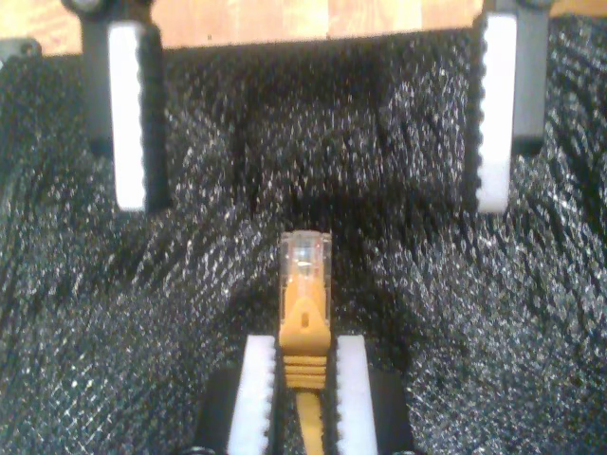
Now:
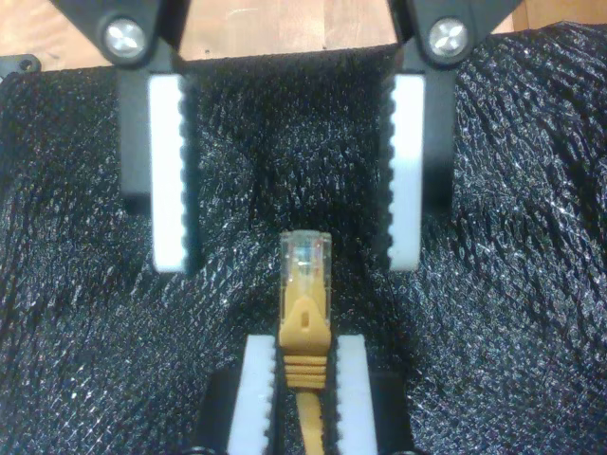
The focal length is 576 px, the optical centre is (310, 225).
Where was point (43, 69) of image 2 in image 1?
[43, 53]
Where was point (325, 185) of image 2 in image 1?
[328, 176]
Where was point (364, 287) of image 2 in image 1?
[365, 279]
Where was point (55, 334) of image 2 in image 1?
[56, 322]
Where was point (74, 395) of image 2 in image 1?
[75, 384]
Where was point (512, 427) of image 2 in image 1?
[511, 420]
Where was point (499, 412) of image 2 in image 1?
[498, 406]
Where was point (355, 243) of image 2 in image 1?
[356, 235]
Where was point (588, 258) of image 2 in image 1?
[589, 253]
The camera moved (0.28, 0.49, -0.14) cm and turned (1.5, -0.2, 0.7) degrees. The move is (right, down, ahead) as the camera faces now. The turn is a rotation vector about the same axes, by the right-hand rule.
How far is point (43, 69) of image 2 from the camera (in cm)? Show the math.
Match in image 1: (43, 53)
Lens distortion: small
Corrected for the turn = (43, 53) rotated by (-1.5, 0.2, -0.7) degrees = (45, 73)
Parallax in y = 73 − 69 = 4 px, too small to triangulate
Depth ≈ 58.0 cm
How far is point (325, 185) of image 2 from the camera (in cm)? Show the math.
Match in image 1: (328, 176)
Lens distortion: small
Corrected for the turn = (328, 176) rotated by (-1.5, 0.2, -0.7) degrees = (329, 191)
Parallax in y = 191 − 185 = 6 px, too small to triangulate
Depth ≈ 43.0 cm
